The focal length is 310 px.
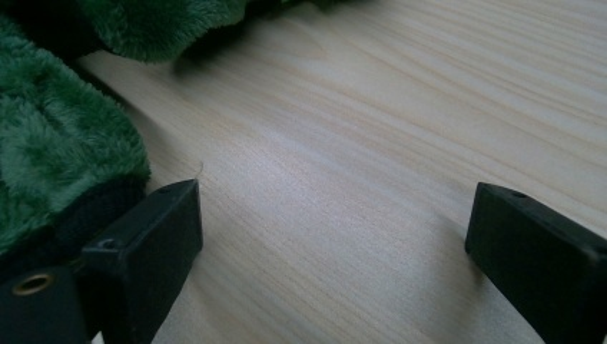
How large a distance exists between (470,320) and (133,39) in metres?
0.14

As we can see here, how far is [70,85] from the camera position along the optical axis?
9.7 cm

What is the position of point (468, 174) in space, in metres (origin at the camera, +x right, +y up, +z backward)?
(0.061, -0.001, -0.114)

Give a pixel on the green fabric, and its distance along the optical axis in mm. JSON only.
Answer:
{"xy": [65, 156], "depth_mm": 87}

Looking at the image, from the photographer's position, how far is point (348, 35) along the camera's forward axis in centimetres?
14.9

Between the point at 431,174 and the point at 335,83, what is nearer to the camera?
the point at 431,174

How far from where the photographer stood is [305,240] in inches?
4.04

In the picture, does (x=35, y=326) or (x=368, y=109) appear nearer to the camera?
(x=35, y=326)

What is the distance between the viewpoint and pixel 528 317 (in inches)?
2.67

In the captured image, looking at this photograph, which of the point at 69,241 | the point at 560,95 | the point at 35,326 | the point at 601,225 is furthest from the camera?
the point at 560,95

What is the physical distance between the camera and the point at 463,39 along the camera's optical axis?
0.15 meters

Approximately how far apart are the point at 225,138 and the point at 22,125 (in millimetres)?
60

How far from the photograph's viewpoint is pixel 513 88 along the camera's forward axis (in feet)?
0.44

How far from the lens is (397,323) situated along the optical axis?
0.297 feet

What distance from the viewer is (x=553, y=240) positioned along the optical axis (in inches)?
2.42

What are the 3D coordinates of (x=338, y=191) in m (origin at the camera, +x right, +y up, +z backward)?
(0.013, -0.007, -0.111)

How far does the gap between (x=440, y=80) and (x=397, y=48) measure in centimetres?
2.6

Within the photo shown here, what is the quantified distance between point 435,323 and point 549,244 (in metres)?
0.04
